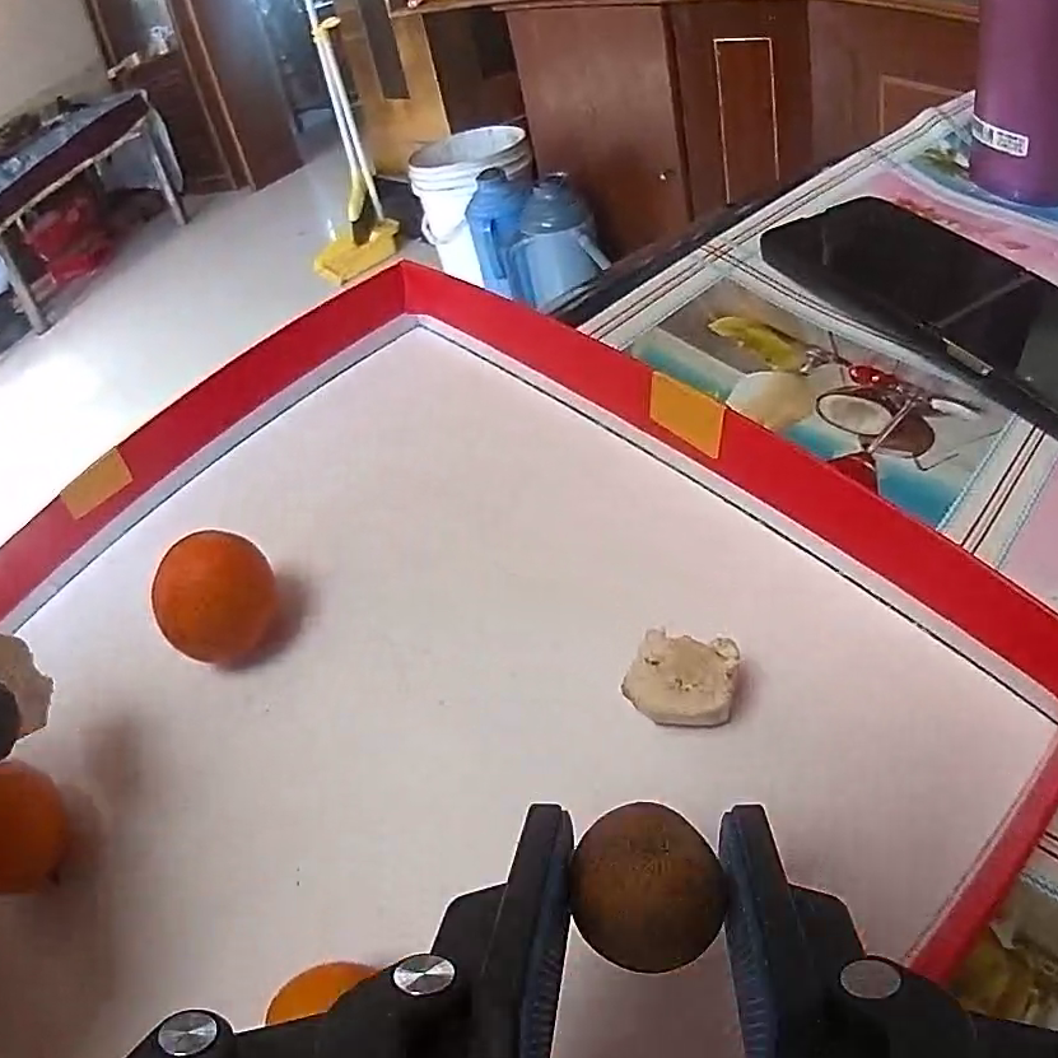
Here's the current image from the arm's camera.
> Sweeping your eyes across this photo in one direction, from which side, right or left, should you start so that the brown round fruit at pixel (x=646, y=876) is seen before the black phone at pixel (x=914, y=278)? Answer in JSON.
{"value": "left"}
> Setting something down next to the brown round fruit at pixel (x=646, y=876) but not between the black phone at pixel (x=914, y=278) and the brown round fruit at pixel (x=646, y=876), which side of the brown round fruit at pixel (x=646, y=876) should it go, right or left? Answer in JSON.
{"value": "left"}
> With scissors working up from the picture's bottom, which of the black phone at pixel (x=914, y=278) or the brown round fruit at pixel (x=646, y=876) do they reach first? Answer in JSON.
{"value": "the brown round fruit"}
